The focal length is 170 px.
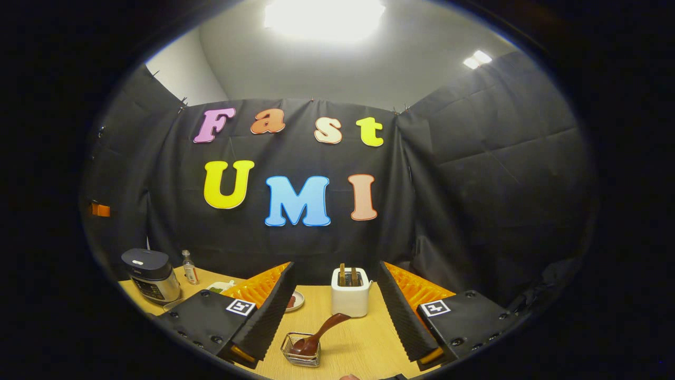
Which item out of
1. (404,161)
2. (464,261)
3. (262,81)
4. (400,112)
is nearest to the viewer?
(464,261)

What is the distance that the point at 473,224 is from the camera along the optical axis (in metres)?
0.625

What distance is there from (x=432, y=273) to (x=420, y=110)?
1.316 m

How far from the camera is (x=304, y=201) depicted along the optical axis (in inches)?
38.49

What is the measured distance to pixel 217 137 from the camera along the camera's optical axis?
35.63 inches

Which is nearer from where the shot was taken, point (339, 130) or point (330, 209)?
point (330, 209)

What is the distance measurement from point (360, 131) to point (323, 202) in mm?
694

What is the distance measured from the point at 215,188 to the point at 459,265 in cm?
144.0

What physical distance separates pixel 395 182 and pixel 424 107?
29.01 inches

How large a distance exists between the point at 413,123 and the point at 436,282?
1.283 meters

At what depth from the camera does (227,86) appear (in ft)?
7.340

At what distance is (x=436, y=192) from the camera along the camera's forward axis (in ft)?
2.987

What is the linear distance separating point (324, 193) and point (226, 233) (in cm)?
65.9

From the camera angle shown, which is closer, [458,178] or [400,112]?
[458,178]

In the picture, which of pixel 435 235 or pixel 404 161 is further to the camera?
pixel 404 161

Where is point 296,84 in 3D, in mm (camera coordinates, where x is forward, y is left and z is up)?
(2082, 670, 1954)

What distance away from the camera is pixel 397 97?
171.7 cm

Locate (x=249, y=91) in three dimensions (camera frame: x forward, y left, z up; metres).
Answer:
(2.405, 1.756, 2.296)

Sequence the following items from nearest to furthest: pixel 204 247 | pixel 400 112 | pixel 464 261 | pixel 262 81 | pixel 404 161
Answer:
pixel 464 261
pixel 204 247
pixel 404 161
pixel 400 112
pixel 262 81

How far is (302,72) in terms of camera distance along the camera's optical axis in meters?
1.877

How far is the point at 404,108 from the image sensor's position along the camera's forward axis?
4.980ft

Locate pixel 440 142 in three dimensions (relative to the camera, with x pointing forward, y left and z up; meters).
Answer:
(0.894, -0.649, 0.367)

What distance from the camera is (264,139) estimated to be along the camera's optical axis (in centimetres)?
100.5
